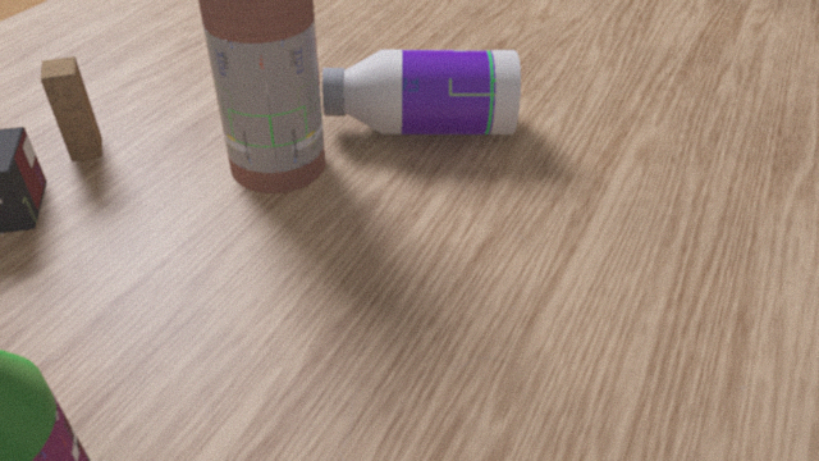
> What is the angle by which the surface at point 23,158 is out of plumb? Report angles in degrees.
roughly 0 deg
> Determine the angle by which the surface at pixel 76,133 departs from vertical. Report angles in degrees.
roughly 0 deg
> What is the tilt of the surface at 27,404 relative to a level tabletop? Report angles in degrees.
roughly 62 deg
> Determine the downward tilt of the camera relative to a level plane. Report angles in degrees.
roughly 42 deg
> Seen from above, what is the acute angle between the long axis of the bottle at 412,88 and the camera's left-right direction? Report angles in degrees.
roughly 1 deg
